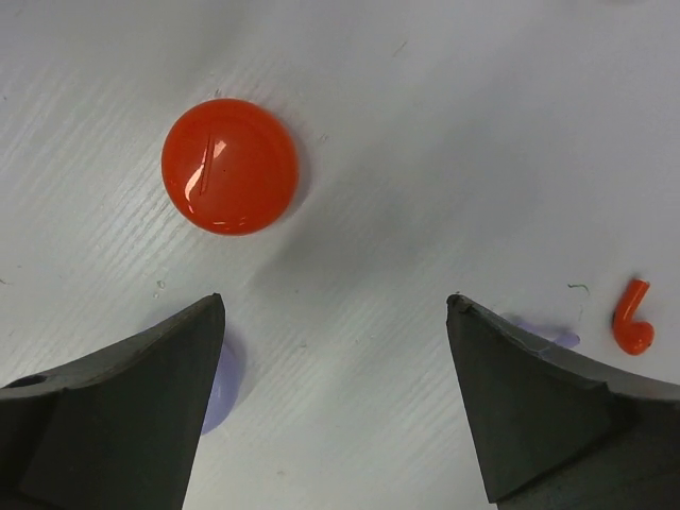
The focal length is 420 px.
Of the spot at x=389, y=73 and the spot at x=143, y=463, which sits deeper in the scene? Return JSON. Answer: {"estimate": "spot at x=389, y=73"}
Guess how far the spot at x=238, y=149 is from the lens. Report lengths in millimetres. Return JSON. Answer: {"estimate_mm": 141}
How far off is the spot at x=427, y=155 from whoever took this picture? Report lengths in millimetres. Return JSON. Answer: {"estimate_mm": 162}
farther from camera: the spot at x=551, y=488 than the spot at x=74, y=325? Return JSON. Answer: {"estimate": false}
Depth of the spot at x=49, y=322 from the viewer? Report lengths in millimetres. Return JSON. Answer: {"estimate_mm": 175}
